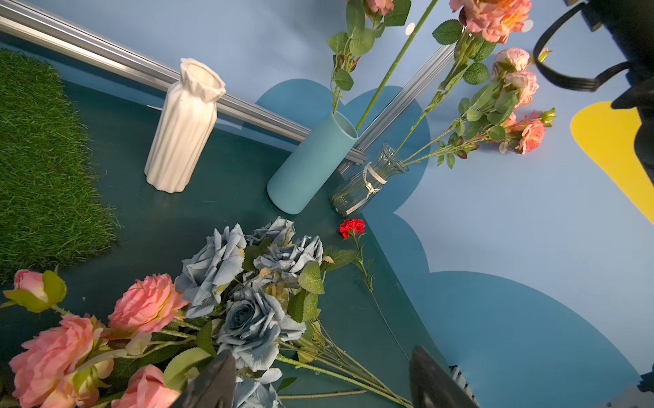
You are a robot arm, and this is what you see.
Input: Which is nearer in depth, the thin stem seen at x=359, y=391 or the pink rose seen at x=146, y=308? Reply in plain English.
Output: Of the thin stem seen at x=359, y=391 and the pink rose seen at x=146, y=308, the lower depth value goes to the pink rose.
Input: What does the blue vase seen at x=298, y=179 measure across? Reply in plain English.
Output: The width of the blue vase seen at x=298, y=179 is 8.1 cm.
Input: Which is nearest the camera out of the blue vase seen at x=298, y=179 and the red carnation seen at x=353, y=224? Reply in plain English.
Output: Of the blue vase seen at x=298, y=179 and the red carnation seen at x=353, y=224, the one in front from the camera's view is the blue vase.
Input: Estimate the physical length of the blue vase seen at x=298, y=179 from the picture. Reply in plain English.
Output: The longest side of the blue vase seen at x=298, y=179 is approximately 21.5 cm.
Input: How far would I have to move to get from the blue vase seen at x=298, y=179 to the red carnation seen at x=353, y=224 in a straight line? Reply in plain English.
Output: The straight-line distance between the blue vase seen at x=298, y=179 and the red carnation seen at x=353, y=224 is 20.1 cm.
